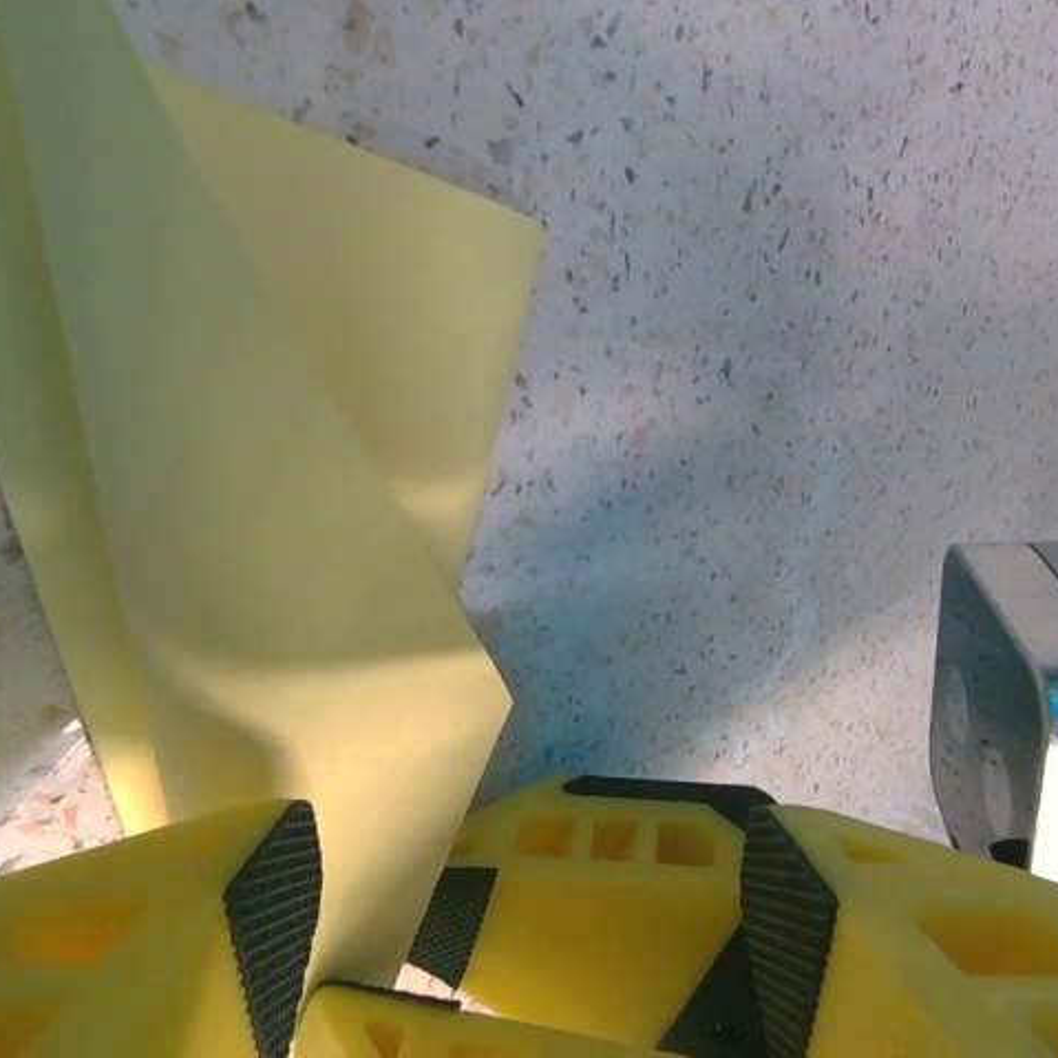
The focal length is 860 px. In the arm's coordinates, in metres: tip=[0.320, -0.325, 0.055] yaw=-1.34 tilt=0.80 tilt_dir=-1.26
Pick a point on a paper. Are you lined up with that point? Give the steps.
Paper: at (233, 506)
Where the gripper would land if it went straight down: (360, 719)
Offset right in the picture ≈ -0.009 m
Offset up in the picture ≈ 0.031 m
Picture right, in the arm's axes = (cos(yaw), sin(yaw)) = (cos(-1.34), sin(-1.34)) = (0.229, -0.973)
Picture up, in the arm's axes = (-sin(yaw), cos(yaw)) = (0.973, 0.229)
Move = offset right × picture right + offset up × picture up = -0.009 × (0.229, -0.973) + 0.031 × (0.973, 0.229) = (0.028, 0.016) m
New position = tip + move = (0.320, -0.325) + (0.028, 0.016) = (0.348, -0.309) m
Distance to move = √(0.028² + 0.016²) = 0.032 m
Lined up (within 0.02 m)? 0.032 ≥ 0.02, so no
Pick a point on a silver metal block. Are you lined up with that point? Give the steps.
Silver metal block: at (1050, 705)
Where the gripper would land if it went straight down: (360, 719)
Offset right in the picture ≈ 0.042 m
Offset up in the picture ≈ 0.015 m
Picture right, in the arm's axes = (cos(yaw), sin(yaw)) = (cos(-1.34), sin(-1.34)) = (0.229, -0.973)
Picture up, in the arm's axes = (-sin(yaw), cos(yaw)) = (0.973, 0.229)
Move = offset right × picture right + offset up × picture up = 0.042 × (0.229, -0.973) + 0.015 × (0.973, 0.229) = (0.024, -0.037) m
New position = tip + move = (0.320, -0.325) + (0.024, -0.037) = (0.344, -0.362) m
Distance to move = √(0.024² + (-0.037)²) = 0.044 m
Lined up (within 0.02 m)? 0.044 ≥ 0.02, so no
